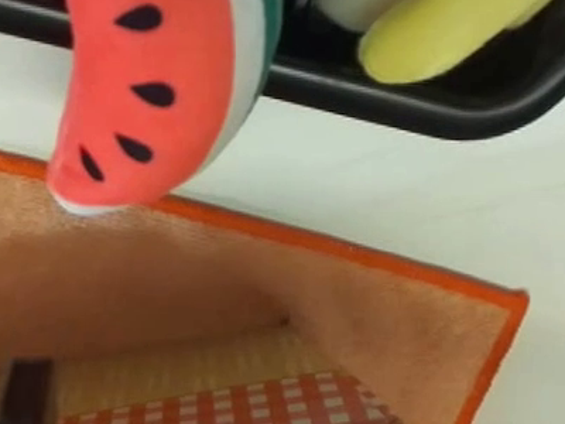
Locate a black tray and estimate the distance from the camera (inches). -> <418, 115>, 13.0 in
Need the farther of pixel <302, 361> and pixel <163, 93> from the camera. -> pixel <302, 361>
